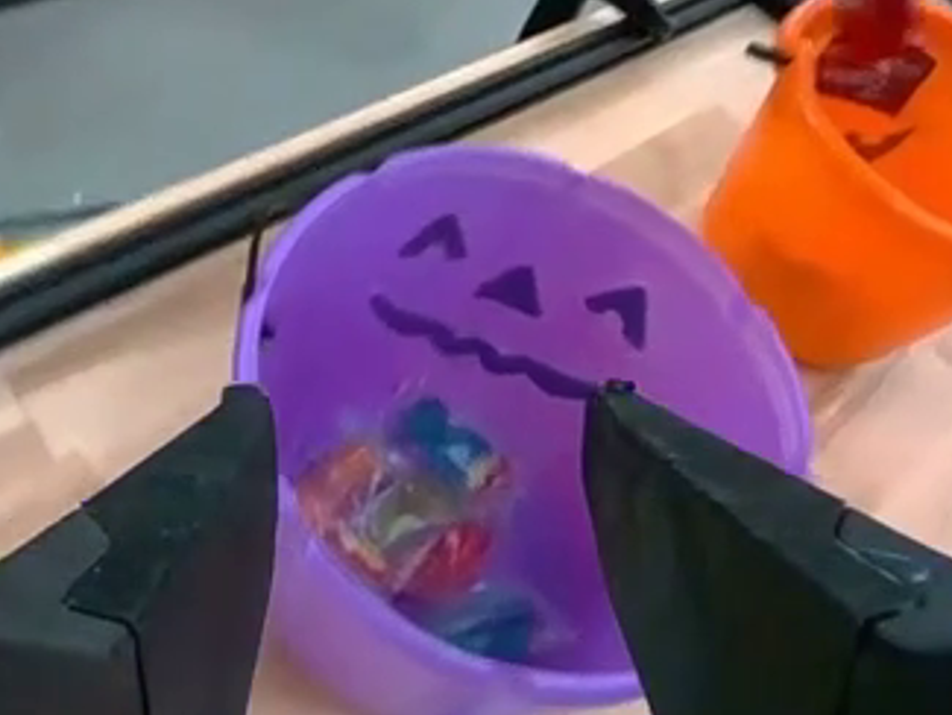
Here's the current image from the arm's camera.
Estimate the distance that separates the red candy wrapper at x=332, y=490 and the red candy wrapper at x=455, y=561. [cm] 5.3 centimeters
